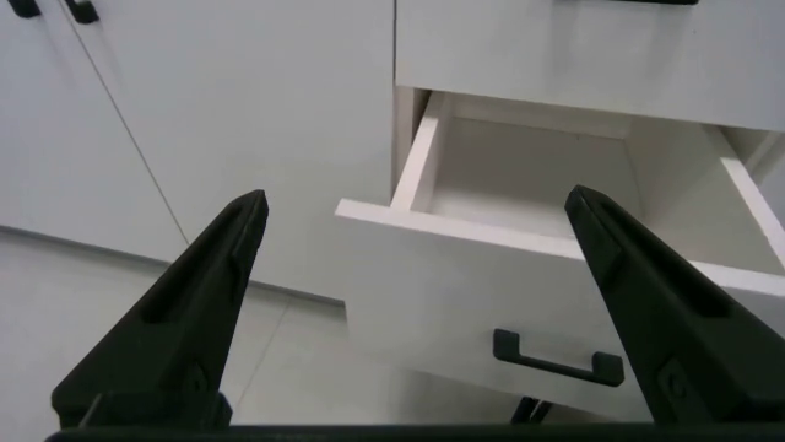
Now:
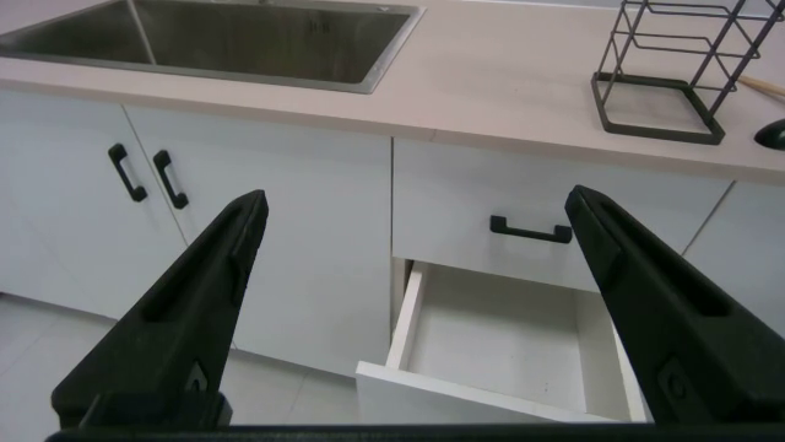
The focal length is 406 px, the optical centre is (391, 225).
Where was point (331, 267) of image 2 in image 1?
[309, 114]
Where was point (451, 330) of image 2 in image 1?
[477, 218]
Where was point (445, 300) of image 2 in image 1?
[468, 184]
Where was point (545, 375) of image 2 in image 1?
hidden
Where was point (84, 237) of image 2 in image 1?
out of view
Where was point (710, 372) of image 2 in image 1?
on the gripper
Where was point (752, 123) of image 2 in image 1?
out of view
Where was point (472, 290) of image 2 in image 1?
[504, 174]
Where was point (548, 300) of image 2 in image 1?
[607, 186]
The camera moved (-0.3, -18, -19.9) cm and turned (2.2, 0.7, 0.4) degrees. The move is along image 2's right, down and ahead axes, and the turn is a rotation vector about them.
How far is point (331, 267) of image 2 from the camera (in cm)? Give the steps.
In image 1: (309, 114)
Lens distortion: small
Corrected for the turn = (309, 114) rotated by (-2.2, -0.7, -0.4) degrees = (304, 131)
Shift in y = 131 - 267 = -136 px
Pixels from centre = 131 - 225 = -94 px
Depth = (focal length · move down - pixels from centre · move ahead) / shift = (406 · (-18) - (-94) · (-19.9)) / (-136) = (-7308 - 1870.6) / (-136) = -9178.6 / (-136) = 67.5 cm
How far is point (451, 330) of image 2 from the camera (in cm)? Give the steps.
In image 1: (477, 218)
Lens distortion: small
Corrected for the turn = (477, 218) rotated by (-2.2, -0.7, -0.4) degrees = (472, 233)
Shift in y = 233 - 330 = -97 px
Pixels from centre = 233 - 225 = 8 px
Depth = (focal length · move down - pixels from centre · move ahead) / shift = (406 · (-18) - 8 · (-19.9)) / (-97) = (-7308 - (-159.2)) / (-97) = -7148.8 / (-97) = 73.7 cm
